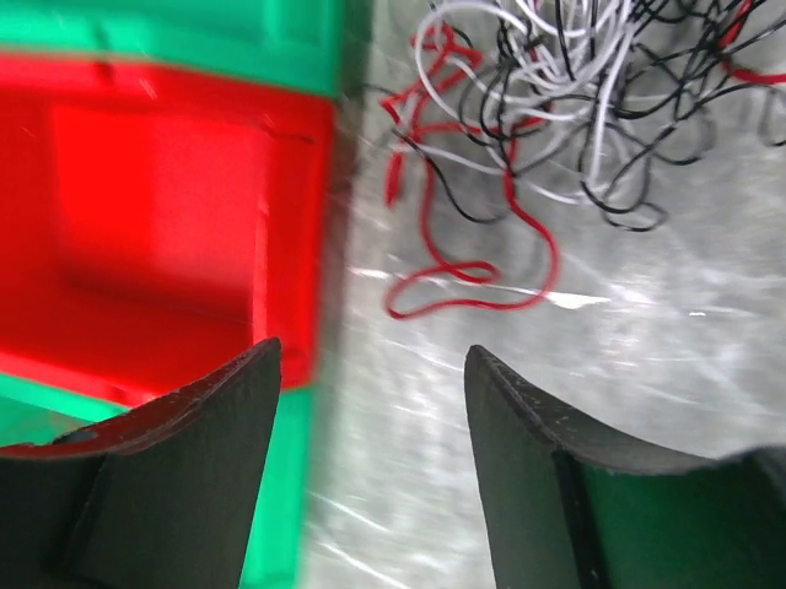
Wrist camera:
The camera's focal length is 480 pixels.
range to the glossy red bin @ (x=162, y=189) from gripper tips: 0.160 metres
